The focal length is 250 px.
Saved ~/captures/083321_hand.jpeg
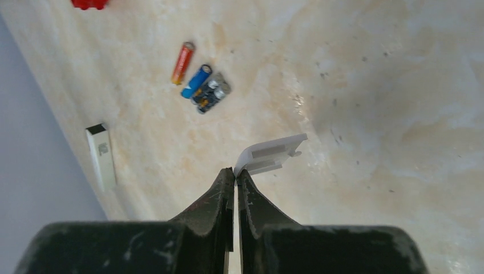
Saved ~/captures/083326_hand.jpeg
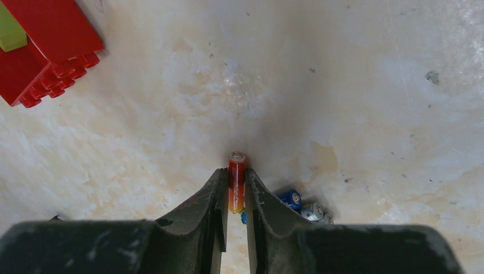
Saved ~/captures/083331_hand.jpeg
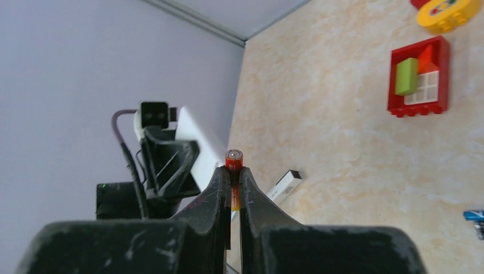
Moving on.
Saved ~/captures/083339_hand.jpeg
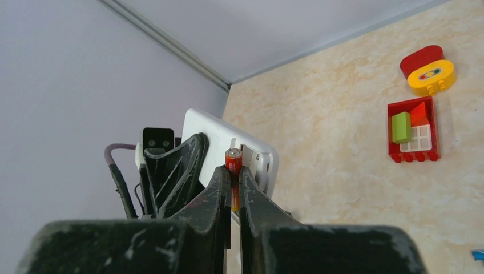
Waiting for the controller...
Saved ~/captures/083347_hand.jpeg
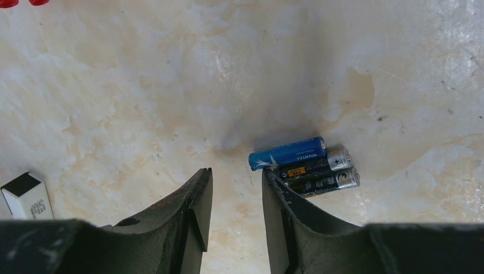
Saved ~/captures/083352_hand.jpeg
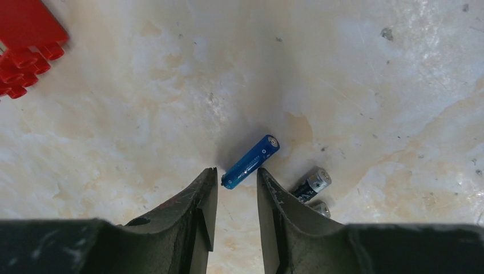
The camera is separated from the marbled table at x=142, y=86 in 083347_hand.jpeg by 0.153 meters.
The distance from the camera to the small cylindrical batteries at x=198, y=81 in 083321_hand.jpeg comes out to 0.212 meters.
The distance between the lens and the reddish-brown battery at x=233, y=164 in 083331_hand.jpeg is 0.135 meters.
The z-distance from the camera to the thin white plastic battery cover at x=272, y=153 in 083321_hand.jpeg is 0.136 meters.
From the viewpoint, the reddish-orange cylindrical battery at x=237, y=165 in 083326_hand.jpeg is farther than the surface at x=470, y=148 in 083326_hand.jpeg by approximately 0.040 meters.
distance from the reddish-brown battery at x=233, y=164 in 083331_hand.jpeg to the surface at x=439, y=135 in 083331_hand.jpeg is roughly 0.333 meters
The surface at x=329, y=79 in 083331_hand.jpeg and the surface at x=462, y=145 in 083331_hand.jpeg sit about 0.262 meters from each other.
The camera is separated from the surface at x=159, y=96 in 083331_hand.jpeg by 0.761 meters.
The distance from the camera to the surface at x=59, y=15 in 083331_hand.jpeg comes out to 0.630 meters.
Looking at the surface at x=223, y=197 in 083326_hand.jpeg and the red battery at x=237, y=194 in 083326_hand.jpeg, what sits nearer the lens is the surface at x=223, y=197 in 083326_hand.jpeg.
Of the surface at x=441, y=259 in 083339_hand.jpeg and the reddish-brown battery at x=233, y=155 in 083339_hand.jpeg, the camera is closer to the reddish-brown battery at x=233, y=155 in 083339_hand.jpeg.
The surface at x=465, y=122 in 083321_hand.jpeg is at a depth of 0.114 meters.
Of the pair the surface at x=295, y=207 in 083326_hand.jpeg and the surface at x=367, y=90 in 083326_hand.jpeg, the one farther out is the surface at x=295, y=207 in 083326_hand.jpeg.
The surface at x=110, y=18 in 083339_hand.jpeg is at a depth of 0.685 meters.
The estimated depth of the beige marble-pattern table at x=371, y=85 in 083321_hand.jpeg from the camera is 0.134 meters.
